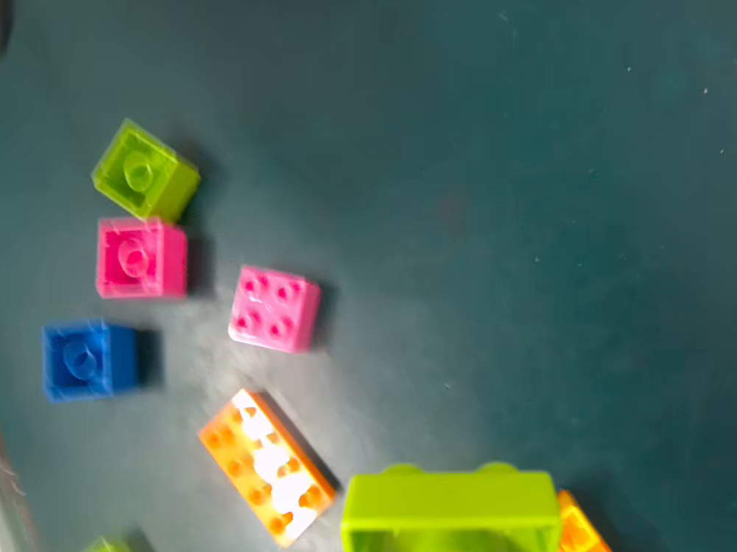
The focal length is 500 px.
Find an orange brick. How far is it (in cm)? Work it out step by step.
Position in the image: (249, 443)
Edges: (224, 408), (311, 522)
Size in pixels = √((311 - 224)² + (522 - 408)²) = 143 px
Physical size ≈ 6.6 cm
Distance from the camera = focal length × physical size / size in pixels = 500 × 6.6 / 143 = 23.1 cm
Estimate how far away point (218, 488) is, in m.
0.249
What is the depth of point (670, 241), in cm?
24.0
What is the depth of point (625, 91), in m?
0.248
